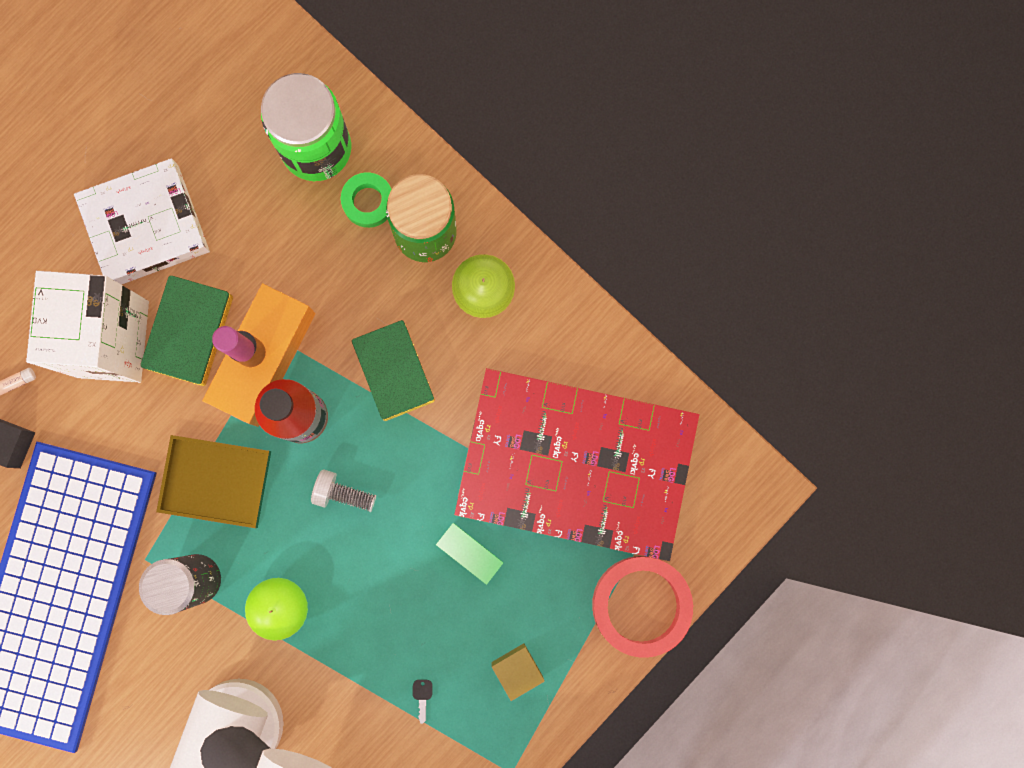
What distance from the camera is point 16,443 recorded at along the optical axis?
1.322 meters

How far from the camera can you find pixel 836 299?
90.30 inches

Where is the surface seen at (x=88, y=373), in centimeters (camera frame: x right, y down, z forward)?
(-43.2, -1.1, 129.9)

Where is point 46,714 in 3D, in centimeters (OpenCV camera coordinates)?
(-48.3, 34.3, 132.0)

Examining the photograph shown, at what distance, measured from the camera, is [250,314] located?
1.323m

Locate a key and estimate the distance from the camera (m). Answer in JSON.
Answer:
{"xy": [422, 696], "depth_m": 1.342}

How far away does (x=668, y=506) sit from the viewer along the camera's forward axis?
1.351 m

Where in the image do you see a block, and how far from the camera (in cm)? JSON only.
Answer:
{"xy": [280, 343], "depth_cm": 132.1}

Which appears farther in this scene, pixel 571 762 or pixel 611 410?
pixel 571 762

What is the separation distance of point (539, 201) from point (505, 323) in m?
0.952

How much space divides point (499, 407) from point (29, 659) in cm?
55.6

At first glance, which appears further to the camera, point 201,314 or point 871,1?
point 871,1

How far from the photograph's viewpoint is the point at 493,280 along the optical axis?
132.8 cm

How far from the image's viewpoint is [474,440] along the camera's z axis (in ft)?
4.439

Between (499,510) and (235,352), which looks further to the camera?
(499,510)

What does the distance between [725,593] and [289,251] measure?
1171 millimetres

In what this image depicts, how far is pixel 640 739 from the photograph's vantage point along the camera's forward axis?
2210 mm

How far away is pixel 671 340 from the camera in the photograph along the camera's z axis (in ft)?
7.481

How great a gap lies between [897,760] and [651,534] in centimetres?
33.1
